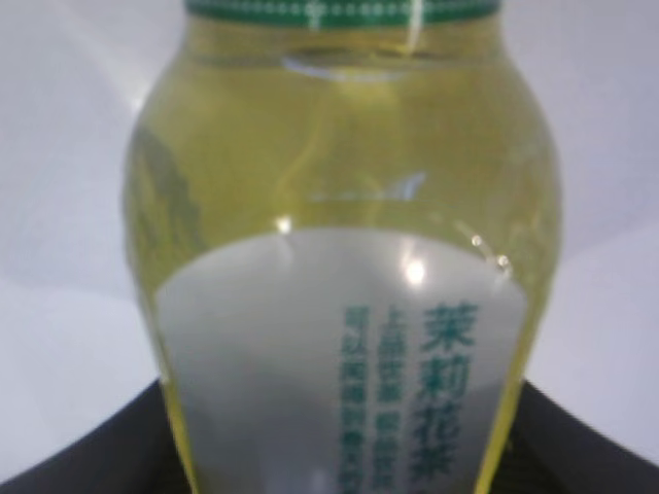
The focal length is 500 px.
Is point (x=658, y=184) nearer to the camera than point (x=171, y=445), or the other way round?
Answer:
point (x=171, y=445)
Point (x=550, y=463) is less than 4 cm from camera, true? True or false?
Answer:
false
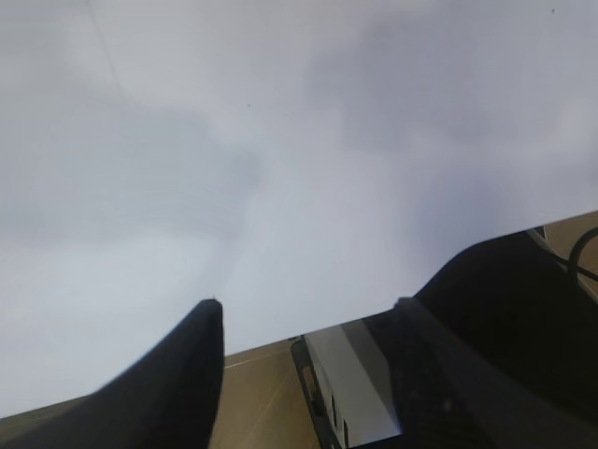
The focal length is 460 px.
Is the bare white table at (x=281, y=140) nearer to the camera than point (x=463, y=388), or the other way round?
Answer:
point (x=463, y=388)
Point (x=96, y=209) is less than 40 cm from camera, true? True or false?
Answer:
true
